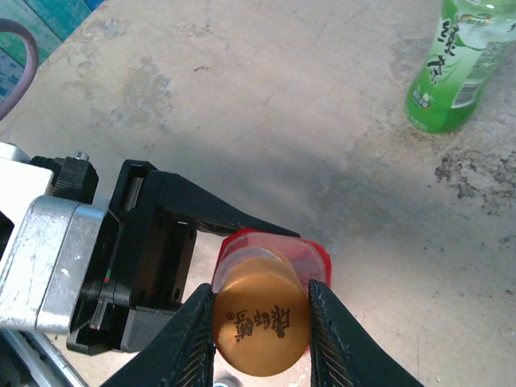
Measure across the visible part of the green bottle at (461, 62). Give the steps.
Actual size ≈ 5.2 cm
Endpoints: (429, 50), (491, 74)
Apparent size = √((491 - 429)² + (74 - 50)²) = 66 px
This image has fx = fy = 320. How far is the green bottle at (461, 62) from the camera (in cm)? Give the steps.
Depth = focal length × actual size / apparent size = 320 × 5.2 / 66 = 25.2 cm
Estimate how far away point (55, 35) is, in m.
0.559
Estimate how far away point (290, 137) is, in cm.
37.4
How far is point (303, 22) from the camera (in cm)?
43.2
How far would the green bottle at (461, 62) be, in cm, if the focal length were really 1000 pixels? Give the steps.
Depth = focal length × actual size / apparent size = 1000 × 5.2 / 66 = 78.8 cm
